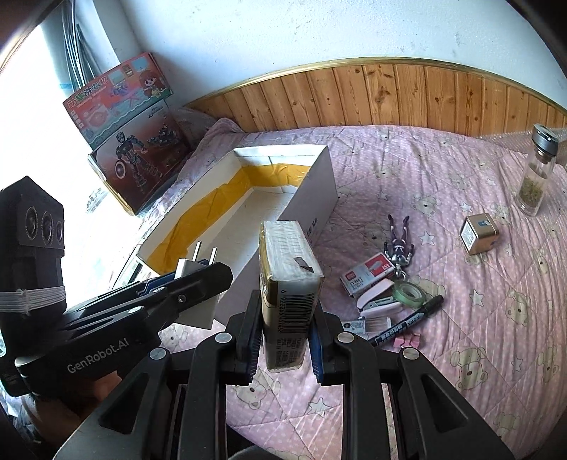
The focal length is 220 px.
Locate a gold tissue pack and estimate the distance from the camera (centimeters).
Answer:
[287, 283], 8.1 centimeters

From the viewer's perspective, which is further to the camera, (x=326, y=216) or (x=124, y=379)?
(x=326, y=216)

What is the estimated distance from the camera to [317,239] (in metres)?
0.36

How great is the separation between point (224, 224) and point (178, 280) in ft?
1.19

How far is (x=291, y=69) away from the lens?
1.764ft

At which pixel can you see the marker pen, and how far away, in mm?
(408,324), 218 mm

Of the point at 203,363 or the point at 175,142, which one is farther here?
the point at 175,142

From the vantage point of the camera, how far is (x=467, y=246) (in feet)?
0.82

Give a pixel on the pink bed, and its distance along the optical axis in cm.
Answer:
(443, 170), 37.4 cm

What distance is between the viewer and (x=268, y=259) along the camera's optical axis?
90 millimetres

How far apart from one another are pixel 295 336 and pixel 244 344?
3.1 centimetres

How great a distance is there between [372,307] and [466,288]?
0.15 metres

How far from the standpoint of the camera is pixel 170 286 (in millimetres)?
110

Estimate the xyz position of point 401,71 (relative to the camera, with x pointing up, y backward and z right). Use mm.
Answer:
(464, -397, 325)

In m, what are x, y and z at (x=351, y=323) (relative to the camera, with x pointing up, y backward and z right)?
(-0.105, -0.249, 0.085)

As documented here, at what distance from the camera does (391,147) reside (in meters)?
0.48

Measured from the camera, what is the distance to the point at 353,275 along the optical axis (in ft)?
0.94

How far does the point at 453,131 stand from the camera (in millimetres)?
445

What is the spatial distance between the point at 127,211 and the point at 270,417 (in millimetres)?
870

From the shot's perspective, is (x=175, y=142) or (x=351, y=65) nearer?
(x=351, y=65)

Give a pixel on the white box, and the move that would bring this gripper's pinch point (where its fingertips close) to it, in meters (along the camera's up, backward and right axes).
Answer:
(315,191), offset (0.108, -0.187, 0.047)
